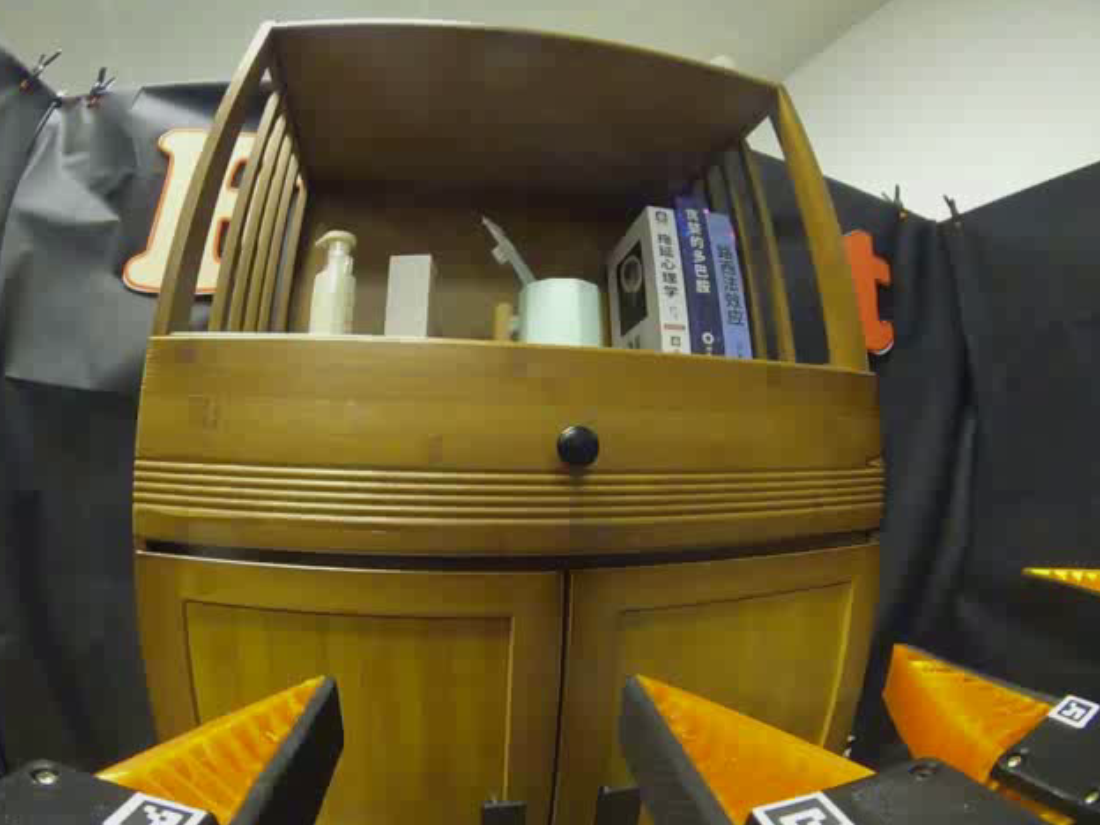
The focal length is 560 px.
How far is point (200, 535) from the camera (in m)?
0.308
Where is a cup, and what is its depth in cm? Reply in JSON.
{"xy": [559, 302], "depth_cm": 52.2}
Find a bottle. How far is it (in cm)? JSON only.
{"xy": [332, 284], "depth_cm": 59.9}
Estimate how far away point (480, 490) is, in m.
0.331
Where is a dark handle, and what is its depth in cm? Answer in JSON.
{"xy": [505, 813], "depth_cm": 30.5}
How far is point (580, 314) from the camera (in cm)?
52.0
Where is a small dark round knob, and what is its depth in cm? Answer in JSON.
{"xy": [575, 448], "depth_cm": 33.2}
